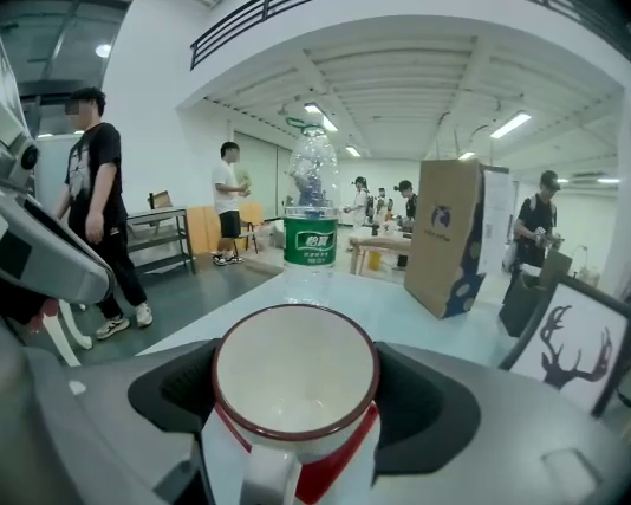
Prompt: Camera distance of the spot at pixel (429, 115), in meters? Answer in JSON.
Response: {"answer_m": 2.49}

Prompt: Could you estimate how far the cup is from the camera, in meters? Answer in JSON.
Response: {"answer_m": 0.07}

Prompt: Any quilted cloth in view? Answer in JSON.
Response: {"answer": false}

